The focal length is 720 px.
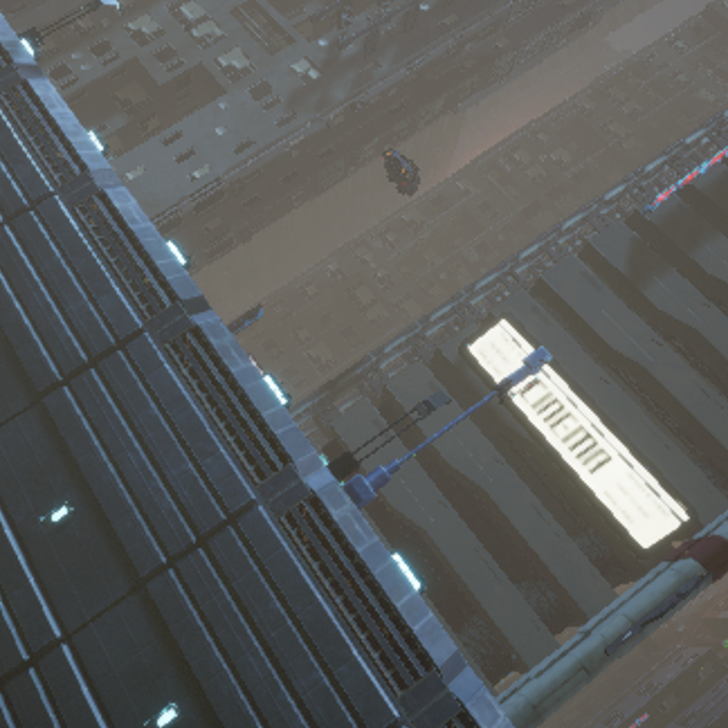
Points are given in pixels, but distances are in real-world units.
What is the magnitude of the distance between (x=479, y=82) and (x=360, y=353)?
23.2 metres

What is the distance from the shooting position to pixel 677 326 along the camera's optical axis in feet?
116

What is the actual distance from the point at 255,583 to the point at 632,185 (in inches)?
1406

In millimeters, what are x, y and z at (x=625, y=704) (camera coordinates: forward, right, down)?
(52927, 15949, 21326)

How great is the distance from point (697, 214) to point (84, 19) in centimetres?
3673

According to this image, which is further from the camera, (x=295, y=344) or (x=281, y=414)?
(x=295, y=344)

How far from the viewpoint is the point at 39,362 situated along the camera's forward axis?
20083 millimetres

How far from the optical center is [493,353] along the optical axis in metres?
33.3

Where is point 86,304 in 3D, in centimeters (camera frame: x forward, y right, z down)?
(2075, -848, -181)

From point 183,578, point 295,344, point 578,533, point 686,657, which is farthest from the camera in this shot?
point 295,344

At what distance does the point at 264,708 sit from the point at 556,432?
18.5 metres

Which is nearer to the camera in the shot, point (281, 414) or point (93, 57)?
point (281, 414)

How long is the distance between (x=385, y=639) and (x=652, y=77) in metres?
69.0

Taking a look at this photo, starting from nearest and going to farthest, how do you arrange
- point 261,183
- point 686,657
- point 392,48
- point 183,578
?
1. point 183,578
2. point 392,48
3. point 261,183
4. point 686,657

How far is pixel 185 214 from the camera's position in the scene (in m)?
39.7

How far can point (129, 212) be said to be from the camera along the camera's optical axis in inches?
891

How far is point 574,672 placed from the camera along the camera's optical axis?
2156 cm

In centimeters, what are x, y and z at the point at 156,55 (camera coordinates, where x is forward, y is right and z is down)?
(4125, -1284, -1919)

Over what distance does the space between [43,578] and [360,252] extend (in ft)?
165

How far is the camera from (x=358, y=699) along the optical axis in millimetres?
18284

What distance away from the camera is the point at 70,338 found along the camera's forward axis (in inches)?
803

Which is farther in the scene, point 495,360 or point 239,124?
point 239,124

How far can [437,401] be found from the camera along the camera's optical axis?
24.0 meters
